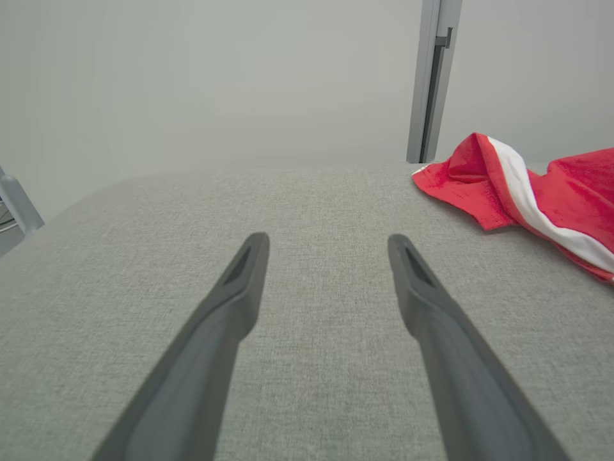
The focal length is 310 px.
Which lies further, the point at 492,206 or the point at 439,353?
the point at 492,206

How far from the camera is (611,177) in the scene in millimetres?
221

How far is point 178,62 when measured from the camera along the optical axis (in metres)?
0.619

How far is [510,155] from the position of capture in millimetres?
254

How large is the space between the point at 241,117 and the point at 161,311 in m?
0.534

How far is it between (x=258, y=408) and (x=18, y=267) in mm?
278

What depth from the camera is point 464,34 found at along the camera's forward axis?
1.741 feet

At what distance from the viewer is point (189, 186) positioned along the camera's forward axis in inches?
15.84

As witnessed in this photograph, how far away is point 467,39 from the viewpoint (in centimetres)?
53.5

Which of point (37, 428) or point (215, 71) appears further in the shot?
point (215, 71)

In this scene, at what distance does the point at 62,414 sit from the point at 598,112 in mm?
888

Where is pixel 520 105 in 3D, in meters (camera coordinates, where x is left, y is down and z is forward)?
(-0.432, -0.252, 0.584)

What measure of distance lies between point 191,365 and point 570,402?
0.612 feet

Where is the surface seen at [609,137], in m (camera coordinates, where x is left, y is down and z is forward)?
(-0.642, -0.198, 0.586)

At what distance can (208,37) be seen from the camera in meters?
0.587

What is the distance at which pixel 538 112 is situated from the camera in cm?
58.5

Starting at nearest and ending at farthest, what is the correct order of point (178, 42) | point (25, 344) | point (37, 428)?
point (37, 428) → point (25, 344) → point (178, 42)
